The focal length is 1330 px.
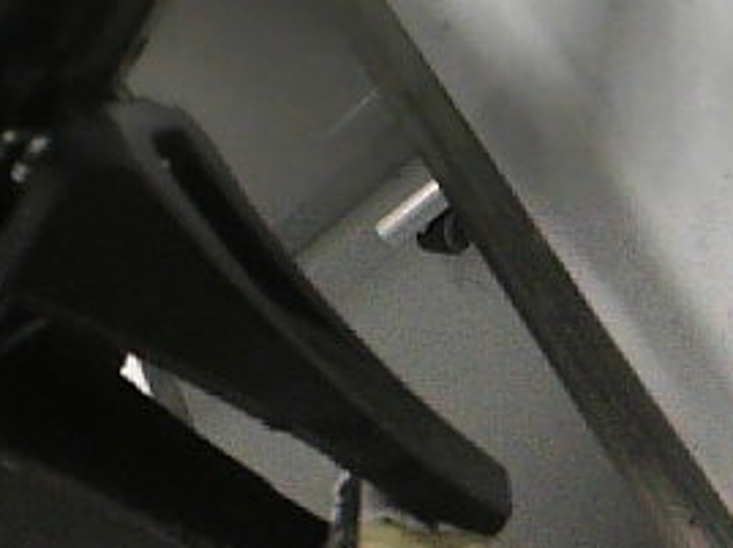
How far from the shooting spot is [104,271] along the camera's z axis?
0.488ft

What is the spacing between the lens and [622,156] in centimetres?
25.5

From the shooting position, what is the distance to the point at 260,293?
154 millimetres

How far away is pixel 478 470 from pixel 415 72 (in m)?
0.191

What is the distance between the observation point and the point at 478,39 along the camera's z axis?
303 millimetres

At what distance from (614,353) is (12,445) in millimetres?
143

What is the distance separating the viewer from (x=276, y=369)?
0.153 meters

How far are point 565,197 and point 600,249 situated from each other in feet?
0.050

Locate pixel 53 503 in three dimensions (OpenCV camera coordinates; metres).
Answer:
(-0.042, 0.031, 0.175)

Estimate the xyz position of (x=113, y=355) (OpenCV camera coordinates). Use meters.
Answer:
(-0.037, 0.012, 0.195)

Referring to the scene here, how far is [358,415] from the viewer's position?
154 millimetres

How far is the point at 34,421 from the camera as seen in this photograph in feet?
0.578

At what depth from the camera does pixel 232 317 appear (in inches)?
5.95

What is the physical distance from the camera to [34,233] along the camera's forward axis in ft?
0.483

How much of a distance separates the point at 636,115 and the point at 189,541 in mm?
120

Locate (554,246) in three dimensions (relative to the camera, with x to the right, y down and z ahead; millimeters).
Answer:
(41, -6, 293)
